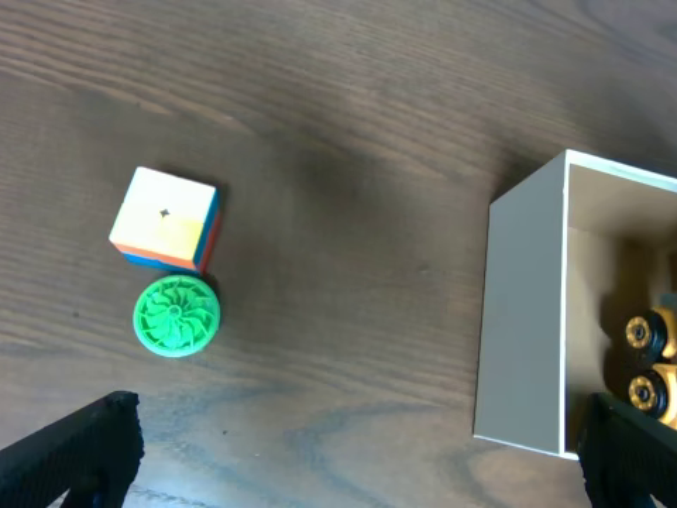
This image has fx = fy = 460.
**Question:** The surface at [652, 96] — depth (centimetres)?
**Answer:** about 45.7cm

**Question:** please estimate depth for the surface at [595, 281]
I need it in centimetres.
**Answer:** about 38.3cm

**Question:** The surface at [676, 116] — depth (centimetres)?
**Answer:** about 45.6cm

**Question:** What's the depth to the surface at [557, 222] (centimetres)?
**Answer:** about 27.9cm

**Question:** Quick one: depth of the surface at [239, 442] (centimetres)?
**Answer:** about 30.0cm

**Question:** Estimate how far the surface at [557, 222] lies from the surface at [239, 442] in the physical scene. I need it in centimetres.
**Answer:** about 24.7cm

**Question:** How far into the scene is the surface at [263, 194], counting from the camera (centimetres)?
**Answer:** about 34.8cm

